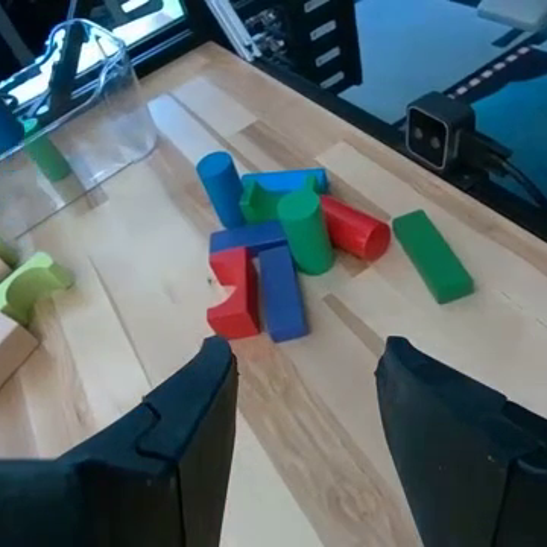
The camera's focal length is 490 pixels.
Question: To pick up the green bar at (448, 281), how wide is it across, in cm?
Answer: 2.6

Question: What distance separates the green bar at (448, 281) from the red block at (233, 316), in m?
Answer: 0.141

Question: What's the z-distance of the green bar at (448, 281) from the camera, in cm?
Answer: 31.4

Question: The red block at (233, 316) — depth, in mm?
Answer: 329

